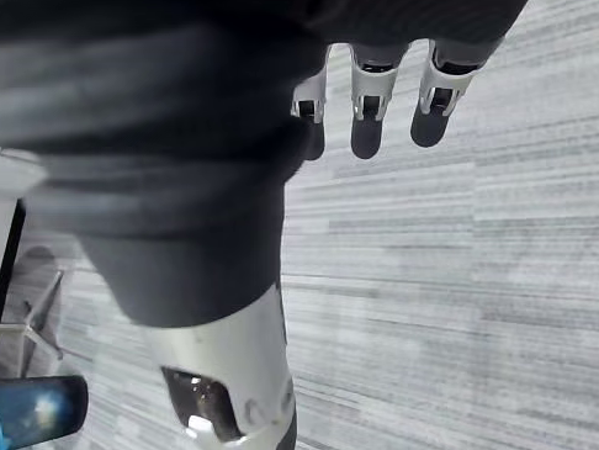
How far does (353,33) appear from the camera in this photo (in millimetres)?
63

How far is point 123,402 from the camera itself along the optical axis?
1157mm

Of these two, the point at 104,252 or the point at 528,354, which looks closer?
the point at 104,252

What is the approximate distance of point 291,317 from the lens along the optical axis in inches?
31.36

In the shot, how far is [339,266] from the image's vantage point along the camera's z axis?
742 millimetres

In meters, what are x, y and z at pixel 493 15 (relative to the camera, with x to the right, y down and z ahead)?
(0.035, -0.038, 0.065)

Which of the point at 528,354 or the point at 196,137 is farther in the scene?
the point at 528,354

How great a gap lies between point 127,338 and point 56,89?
4.443 ft

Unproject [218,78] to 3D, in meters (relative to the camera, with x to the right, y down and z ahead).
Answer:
(-0.009, -0.016, 0.041)

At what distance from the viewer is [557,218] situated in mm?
523

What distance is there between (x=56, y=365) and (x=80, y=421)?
317mm

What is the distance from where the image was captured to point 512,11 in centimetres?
7.0

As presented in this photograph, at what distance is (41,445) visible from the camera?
1.462 meters

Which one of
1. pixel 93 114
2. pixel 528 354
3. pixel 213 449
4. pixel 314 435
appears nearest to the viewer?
pixel 93 114

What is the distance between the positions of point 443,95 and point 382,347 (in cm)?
58.3

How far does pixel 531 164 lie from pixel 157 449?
3.546 ft

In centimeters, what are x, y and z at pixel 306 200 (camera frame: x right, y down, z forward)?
(1.6, -5.8, 83.8)

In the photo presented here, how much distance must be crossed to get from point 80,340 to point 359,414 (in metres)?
1.215

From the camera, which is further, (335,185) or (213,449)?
(335,185)

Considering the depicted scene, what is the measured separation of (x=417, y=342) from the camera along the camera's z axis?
0.610 m

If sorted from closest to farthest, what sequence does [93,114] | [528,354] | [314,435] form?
[93,114] < [528,354] < [314,435]

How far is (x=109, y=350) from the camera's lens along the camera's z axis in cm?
128.9

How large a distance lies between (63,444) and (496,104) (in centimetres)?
168.0
